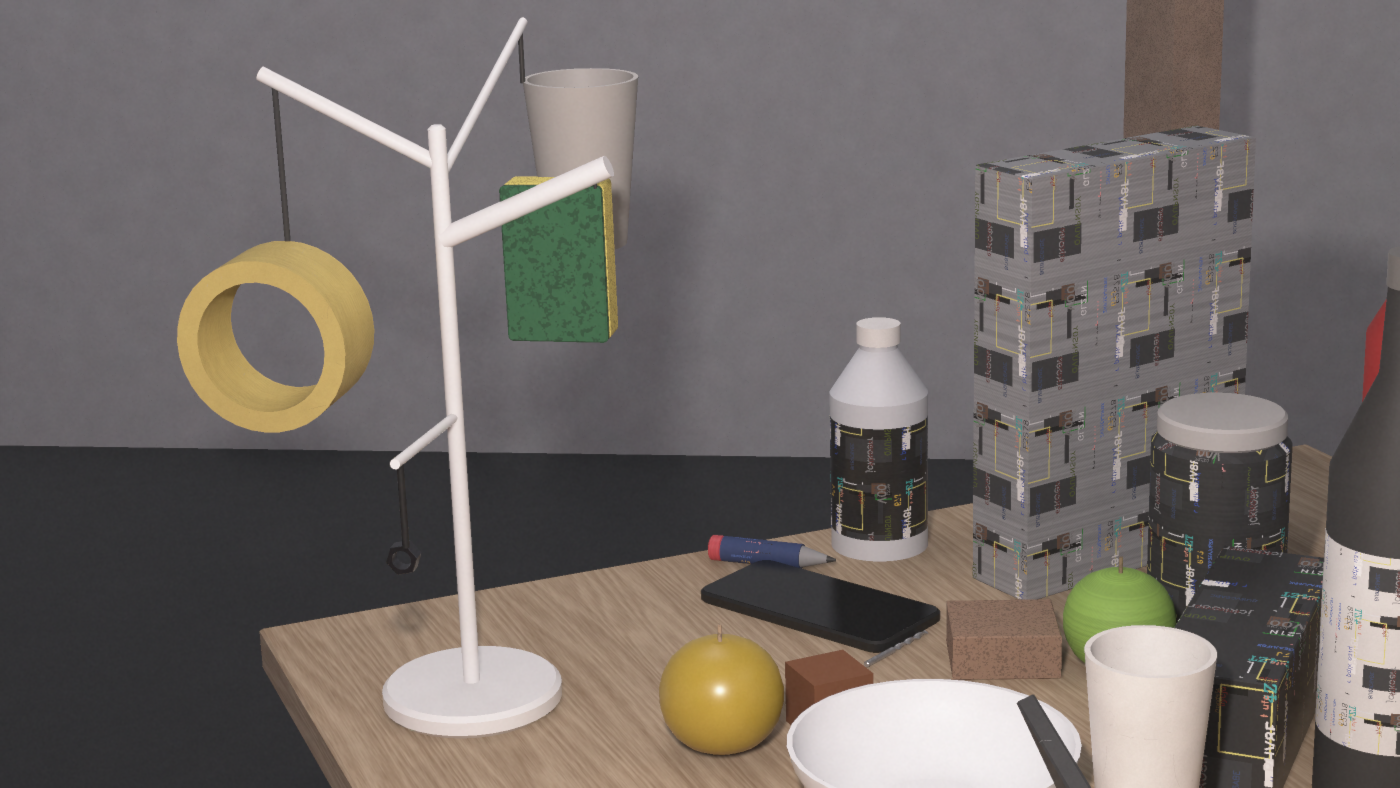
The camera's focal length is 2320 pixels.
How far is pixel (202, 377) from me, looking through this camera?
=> I'd say 1.32 m.
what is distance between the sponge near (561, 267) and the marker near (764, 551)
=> About 0.36 m apart.
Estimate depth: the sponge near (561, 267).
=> About 1.31 m.
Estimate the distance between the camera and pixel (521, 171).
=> Somewhere near 4.12 m.
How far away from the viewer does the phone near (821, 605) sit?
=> 1.51 m or so.
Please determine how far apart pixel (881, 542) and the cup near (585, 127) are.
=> 0.36 m or so.
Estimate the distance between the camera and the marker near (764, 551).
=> Roughly 1.59 m.
